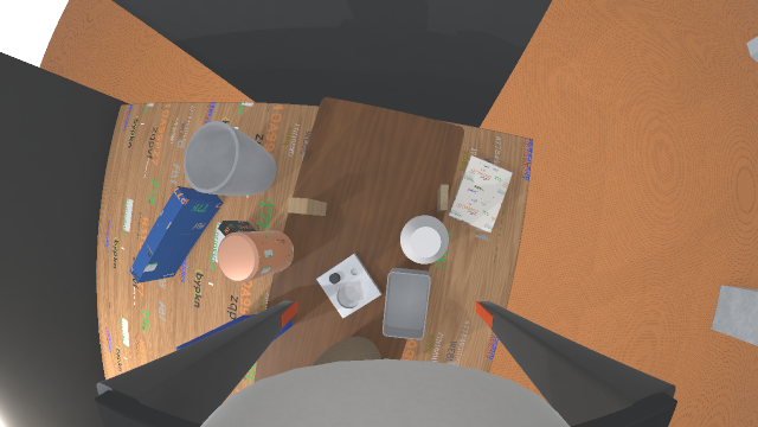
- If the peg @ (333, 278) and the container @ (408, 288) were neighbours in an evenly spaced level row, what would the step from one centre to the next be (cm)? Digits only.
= 11.3
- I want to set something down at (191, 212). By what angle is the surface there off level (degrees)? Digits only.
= 90
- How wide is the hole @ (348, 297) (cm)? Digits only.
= 3.6
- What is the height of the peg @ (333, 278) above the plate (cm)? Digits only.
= 0.9
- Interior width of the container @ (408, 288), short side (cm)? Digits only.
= 5.6
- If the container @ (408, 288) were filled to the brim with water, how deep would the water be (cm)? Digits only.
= 3.9
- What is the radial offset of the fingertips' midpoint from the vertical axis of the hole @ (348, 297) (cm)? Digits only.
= 10.9
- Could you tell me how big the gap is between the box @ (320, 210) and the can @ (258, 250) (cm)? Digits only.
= 5.0
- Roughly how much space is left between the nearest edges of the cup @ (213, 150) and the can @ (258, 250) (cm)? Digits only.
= 5.7
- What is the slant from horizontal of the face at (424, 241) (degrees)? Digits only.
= 0
